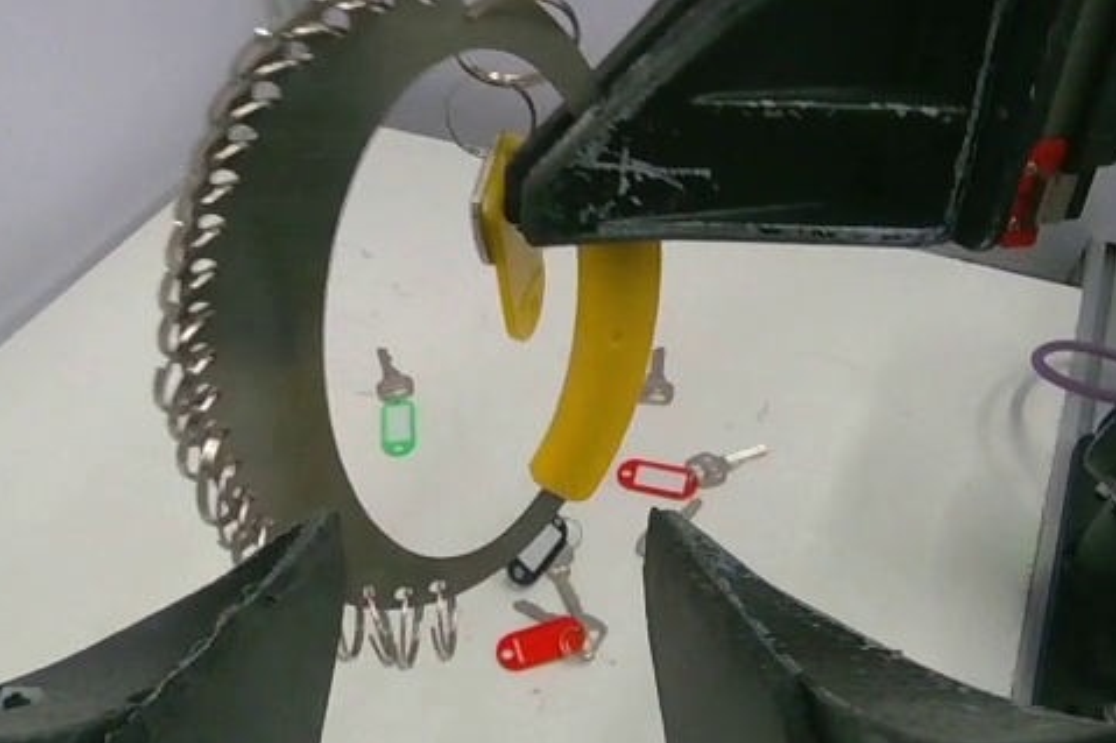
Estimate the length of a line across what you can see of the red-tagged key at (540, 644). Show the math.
True size ≈ 4.7 cm
Edge pixels: (500, 658), (584, 630)
Apparent size = √((584 − 500)² + (658 − 630)²) = 89 px
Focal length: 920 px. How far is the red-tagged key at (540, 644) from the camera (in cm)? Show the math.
Depth = focal length × true size / apparent size = 920 × 4.7 / 89 = 48.6 cm
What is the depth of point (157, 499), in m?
0.577
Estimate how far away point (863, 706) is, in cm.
7.1
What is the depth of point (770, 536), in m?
0.523
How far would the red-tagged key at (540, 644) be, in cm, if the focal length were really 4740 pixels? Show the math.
Depth = focal length × true size / apparent size = 4740 × 4.7 / 89 = 250.3 cm
